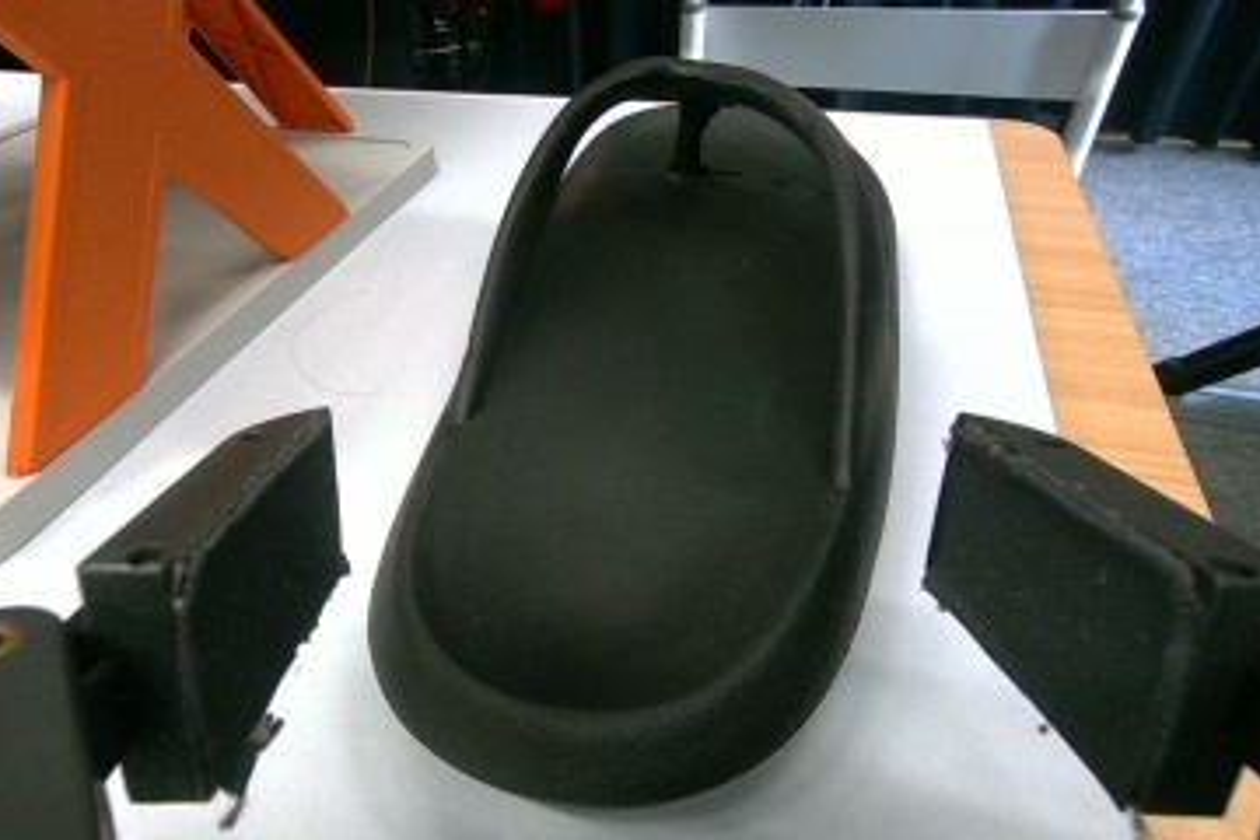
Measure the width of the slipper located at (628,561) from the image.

The slipper located at (628,561) measures 0.092 metres across.

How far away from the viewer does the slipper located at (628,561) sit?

The slipper located at (628,561) has a depth from the camera of 0.141 metres.

